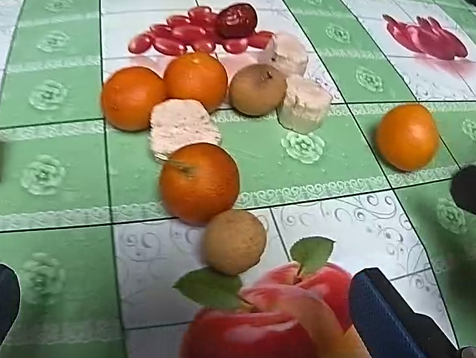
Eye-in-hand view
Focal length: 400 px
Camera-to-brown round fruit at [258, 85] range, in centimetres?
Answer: ~18.8 cm
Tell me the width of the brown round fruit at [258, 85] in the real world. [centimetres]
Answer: ~2.8 cm
